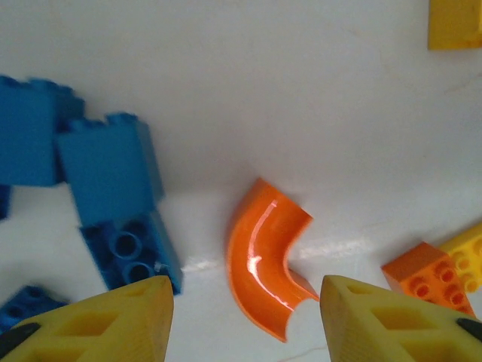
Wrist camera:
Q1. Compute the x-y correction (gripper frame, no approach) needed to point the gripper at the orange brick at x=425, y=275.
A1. Right 10.0 centimeters, down 4.6 centimeters.

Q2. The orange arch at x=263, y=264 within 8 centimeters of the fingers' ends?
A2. Yep.

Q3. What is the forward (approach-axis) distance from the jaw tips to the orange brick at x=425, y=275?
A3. 5.5 centimeters.

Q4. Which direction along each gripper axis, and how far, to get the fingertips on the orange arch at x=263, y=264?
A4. Right 1.0 centimeters, down 3.4 centimeters, forward 5.0 centimeters.

